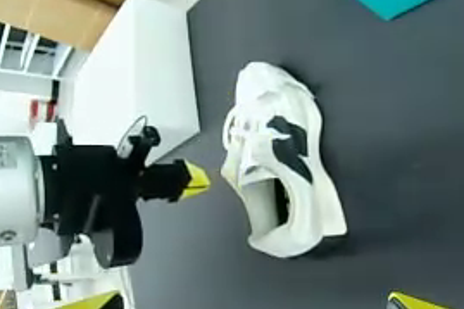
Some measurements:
Tell me how far into the scene the white shoe @ (273,168) sits, measured from the camera. Answer: around 43.2 centimetres
I'm about to grab the white shoe @ (273,168). How wide is it? Answer: around 13.1 centimetres
